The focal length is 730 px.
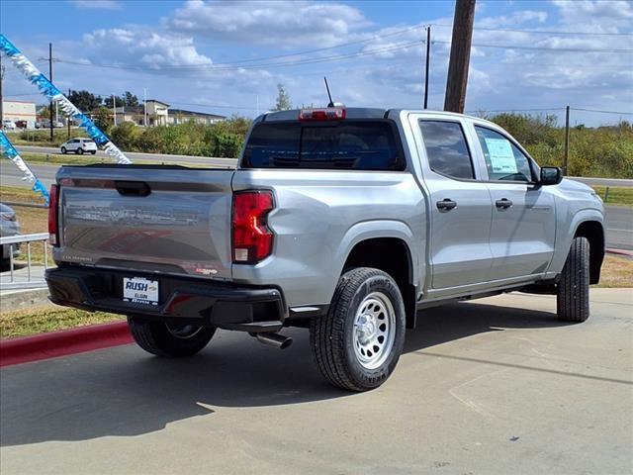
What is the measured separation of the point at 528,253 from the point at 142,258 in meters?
3.68

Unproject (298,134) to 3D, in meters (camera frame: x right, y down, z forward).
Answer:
(-0.16, -0.90, 6.36)

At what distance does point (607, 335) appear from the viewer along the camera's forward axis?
7.09 meters

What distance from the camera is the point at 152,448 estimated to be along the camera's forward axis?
13.9 feet

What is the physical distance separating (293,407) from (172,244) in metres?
1.38

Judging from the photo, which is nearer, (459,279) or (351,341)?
(351,341)

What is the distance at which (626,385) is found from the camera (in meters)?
5.48

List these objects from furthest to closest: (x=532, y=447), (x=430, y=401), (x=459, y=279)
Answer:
(x=459, y=279), (x=430, y=401), (x=532, y=447)

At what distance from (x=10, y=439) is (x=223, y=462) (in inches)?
55.4

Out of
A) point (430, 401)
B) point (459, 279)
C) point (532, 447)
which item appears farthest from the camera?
point (459, 279)

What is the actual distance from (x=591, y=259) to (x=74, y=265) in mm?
5617

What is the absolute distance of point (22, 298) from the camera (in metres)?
8.09

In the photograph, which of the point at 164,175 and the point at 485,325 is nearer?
the point at 164,175

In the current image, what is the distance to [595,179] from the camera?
41.2 meters

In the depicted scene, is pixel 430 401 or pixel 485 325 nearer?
pixel 430 401

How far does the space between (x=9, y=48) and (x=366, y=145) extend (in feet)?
22.2

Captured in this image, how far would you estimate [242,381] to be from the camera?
18.5 ft

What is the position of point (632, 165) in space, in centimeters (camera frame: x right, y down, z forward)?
(2066, -469, 4791)

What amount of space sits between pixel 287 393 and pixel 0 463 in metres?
1.97

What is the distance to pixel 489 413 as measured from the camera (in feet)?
15.8

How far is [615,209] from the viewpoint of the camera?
88.5ft

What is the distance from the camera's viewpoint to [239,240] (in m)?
4.35

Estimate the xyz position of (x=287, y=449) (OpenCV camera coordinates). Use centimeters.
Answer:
(-17, 122, 421)
